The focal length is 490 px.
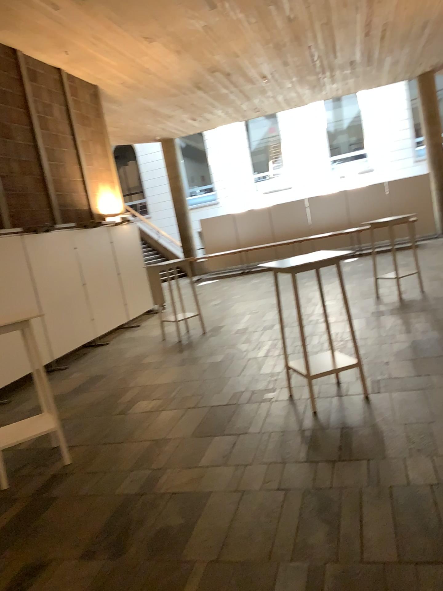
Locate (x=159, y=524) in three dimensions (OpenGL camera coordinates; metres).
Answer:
(-0.34, -1.31, -2.74)

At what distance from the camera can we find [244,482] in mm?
3029

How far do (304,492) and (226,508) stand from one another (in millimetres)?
458

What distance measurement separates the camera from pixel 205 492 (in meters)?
3.00

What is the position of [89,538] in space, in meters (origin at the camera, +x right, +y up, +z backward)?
(-0.73, -1.38, -2.73)

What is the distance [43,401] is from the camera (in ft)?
12.4

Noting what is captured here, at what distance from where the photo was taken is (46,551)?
2.69 meters

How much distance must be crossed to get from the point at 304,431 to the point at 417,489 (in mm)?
1041

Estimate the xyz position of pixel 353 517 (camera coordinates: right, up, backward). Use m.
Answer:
(0.68, -1.16, -2.50)

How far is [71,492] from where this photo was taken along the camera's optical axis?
10.8 ft

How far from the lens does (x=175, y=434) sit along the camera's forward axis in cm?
395

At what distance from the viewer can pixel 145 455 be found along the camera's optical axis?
3.67 meters

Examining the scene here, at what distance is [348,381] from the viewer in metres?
4.42

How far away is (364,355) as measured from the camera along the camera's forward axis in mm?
4938

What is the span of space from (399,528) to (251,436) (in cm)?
145
